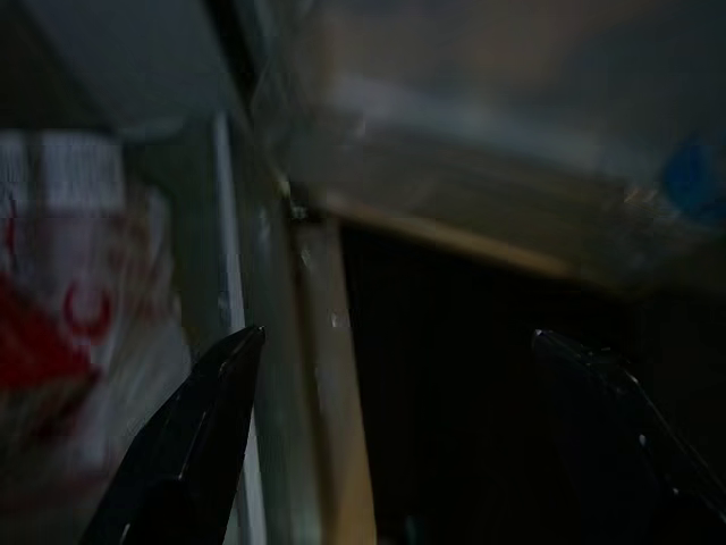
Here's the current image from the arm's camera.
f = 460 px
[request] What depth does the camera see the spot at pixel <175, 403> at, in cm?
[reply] 7.9 centimetres
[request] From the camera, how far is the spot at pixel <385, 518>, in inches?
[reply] 25.1 inches
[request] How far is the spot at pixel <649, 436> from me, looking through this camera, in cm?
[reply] 7.2 centimetres
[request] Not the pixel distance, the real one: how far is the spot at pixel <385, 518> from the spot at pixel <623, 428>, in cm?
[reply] 64.6 centimetres
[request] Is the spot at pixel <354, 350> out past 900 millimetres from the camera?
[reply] no
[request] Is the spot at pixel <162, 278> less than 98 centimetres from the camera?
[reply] yes
